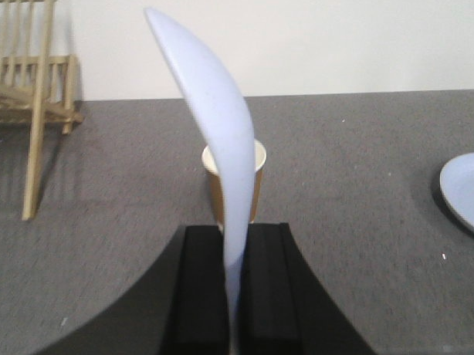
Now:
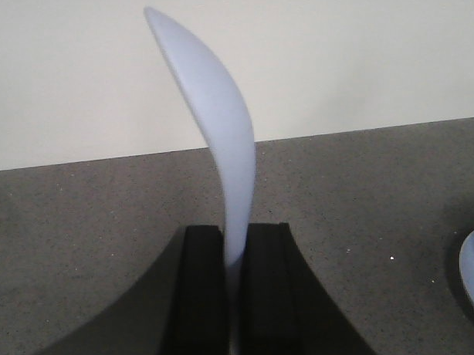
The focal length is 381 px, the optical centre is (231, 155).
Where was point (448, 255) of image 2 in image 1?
[435, 175]
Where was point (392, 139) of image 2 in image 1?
[407, 99]
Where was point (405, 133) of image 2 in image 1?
[419, 96]
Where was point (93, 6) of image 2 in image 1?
out of view
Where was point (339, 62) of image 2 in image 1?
[364, 30]
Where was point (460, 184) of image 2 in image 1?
[458, 133]
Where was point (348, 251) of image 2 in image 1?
[354, 167]
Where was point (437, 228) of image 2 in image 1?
[430, 159]
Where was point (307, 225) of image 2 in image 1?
[325, 150]
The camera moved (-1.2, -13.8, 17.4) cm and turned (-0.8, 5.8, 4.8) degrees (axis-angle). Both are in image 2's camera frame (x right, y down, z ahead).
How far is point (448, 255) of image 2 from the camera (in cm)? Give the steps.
In image 1: (435, 175)
Lens distortion: small
Corrected for the turn = (435, 175) rotated by (0.8, -5.8, -4.8) degrees = (388, 154)
Parallax in y = 154 - 255 = -101 px
Pixels from centre = 154 - 155 = -1 px
Depth = (focal length * move down - pixels from centre * move ahead) / parallax = (381 * (-13.8) - (-1) * 17.4) / (-101) = (-5257.8 - (-17.4)) / (-101) = -5240.4 / (-101) = 51.9 cm
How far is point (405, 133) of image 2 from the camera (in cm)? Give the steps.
In image 1: (419, 96)
Lens distortion: small
Corrected for the turn = (419, 96) rotated by (0.8, -5.8, -4.8) degrees = (368, 80)
Parallax in y = 80 - 133 = -53 px
Pixels from centre = 80 - 155 = -75 px
Depth = (focal length * move down - pixels from centre * move ahead) / parallax = (381 * (-13.8) - (-75) * 17.4) / (-53) = (-5257.8 - (-1305)) / (-53) = -3952.8 / (-53) = 74.6 cm
